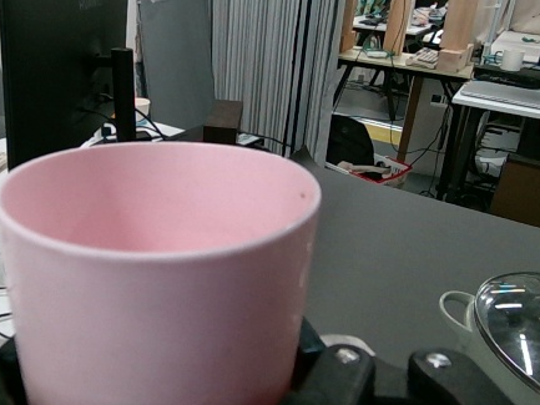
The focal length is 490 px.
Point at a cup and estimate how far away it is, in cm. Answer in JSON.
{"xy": [155, 256], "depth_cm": 7.5}
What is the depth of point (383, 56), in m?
2.606
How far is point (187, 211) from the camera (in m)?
0.135
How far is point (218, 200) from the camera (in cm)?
13.1
